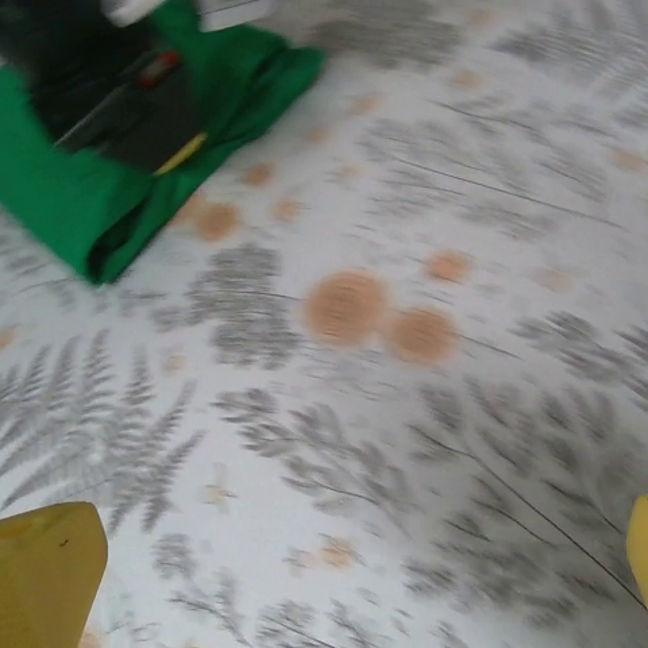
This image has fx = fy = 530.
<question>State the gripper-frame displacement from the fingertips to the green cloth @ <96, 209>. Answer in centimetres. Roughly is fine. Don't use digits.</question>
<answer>fifteen centimetres left, zero centimetres up, twenty-three centimetres forward</answer>
